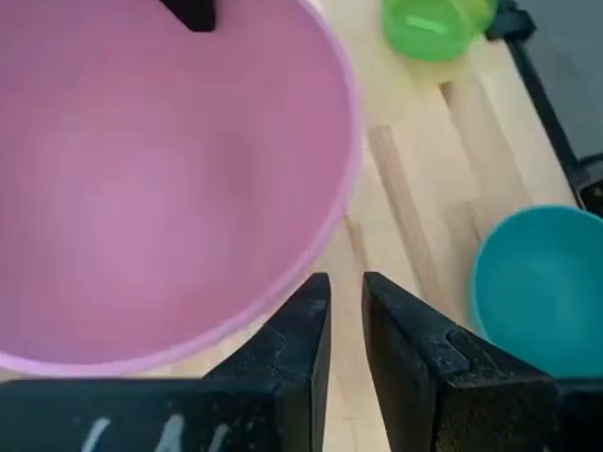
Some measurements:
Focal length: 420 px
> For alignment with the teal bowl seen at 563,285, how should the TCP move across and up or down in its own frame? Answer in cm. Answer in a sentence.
The alignment correction needed for the teal bowl seen at 563,285 in the end effector's frame is 21.8 cm right and 12.5 cm down.
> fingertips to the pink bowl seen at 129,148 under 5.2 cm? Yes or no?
No
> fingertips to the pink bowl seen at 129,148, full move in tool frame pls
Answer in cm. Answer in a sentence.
In the gripper frame, the offset from the fingertips to the pink bowl seen at 129,148 is 8.6 cm left, 2.6 cm up and 7.7 cm forward.
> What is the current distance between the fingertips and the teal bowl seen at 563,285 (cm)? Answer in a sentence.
Distance from the claw tips to the teal bowl seen at 563,285 is estimated at 34.6 cm.
